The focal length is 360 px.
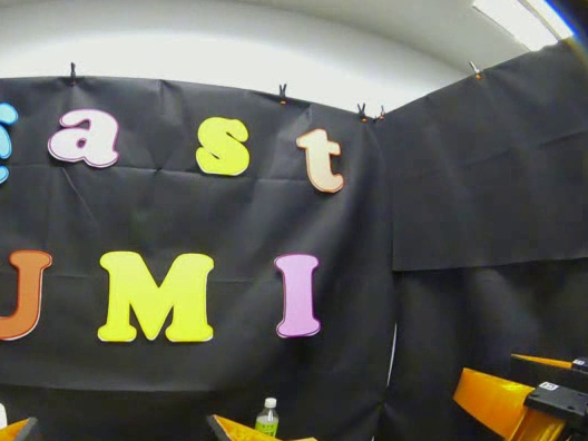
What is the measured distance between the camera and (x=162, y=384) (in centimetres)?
87.2

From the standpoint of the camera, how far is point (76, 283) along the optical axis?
32.86 inches

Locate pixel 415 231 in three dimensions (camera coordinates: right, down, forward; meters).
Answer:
(0.449, 0.025, 1.241)

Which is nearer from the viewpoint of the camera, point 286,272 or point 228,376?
point 228,376

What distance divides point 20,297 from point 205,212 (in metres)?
0.63

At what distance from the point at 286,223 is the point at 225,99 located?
0.55 m

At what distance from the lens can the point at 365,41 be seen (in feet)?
5.96

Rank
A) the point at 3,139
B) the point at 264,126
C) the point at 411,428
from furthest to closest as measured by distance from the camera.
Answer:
the point at 264,126 > the point at 411,428 > the point at 3,139

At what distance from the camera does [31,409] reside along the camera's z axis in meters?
0.65

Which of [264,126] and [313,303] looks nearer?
[313,303]

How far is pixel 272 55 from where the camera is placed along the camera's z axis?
1.50 meters

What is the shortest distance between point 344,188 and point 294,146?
0.24 meters

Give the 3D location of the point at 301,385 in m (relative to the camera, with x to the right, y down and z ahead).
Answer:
(0.064, 0.586, 1.050)

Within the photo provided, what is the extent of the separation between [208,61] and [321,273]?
1.03 m

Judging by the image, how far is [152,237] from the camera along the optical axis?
3.220 ft

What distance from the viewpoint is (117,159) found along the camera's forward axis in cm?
99.2

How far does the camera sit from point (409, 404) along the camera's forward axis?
103.2 cm

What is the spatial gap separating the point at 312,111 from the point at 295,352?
3.187 feet

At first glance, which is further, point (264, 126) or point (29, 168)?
point (264, 126)

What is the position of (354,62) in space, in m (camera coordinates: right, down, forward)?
(0.402, -0.903, 1.684)

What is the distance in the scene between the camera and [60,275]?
81.8 cm

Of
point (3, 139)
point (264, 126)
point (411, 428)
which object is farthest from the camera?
point (264, 126)

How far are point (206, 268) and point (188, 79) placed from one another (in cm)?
82.5
